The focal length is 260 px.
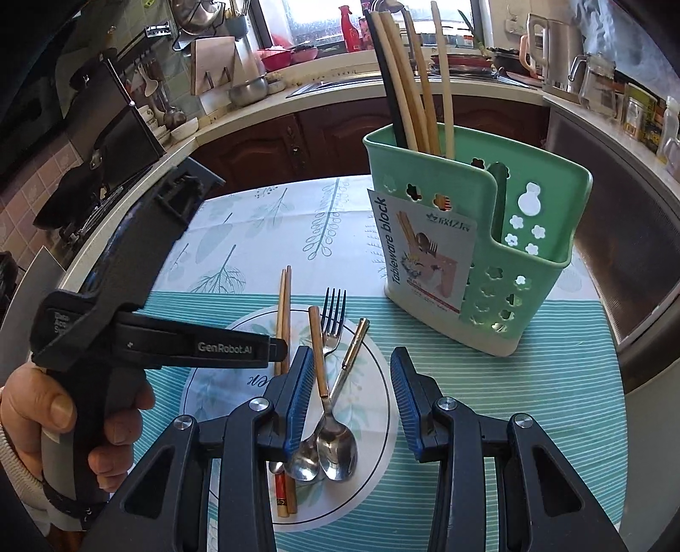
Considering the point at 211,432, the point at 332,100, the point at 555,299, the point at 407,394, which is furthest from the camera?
the point at 332,100

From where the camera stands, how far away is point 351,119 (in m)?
0.616

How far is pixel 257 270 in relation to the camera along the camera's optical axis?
281mm

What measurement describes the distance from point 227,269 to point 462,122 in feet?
2.332

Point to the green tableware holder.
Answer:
(480, 255)

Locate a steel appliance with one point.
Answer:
(629, 221)

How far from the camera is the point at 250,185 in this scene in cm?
78.4

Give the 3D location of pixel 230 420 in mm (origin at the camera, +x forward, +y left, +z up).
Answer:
(71, 38, -40)

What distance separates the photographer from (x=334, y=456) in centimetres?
14.0

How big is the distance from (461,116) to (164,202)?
77.3cm

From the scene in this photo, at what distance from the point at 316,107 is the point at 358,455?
29.89 inches

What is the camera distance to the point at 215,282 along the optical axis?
282 millimetres

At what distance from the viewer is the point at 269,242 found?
1.016 feet

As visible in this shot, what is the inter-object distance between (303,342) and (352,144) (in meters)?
0.662

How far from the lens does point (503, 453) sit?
2.59 inches

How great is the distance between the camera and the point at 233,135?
643mm

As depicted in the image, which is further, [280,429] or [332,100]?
[332,100]

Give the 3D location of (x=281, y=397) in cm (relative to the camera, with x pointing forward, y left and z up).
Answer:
(8.8, 2.5, -3.7)

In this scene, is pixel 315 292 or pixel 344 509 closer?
pixel 344 509
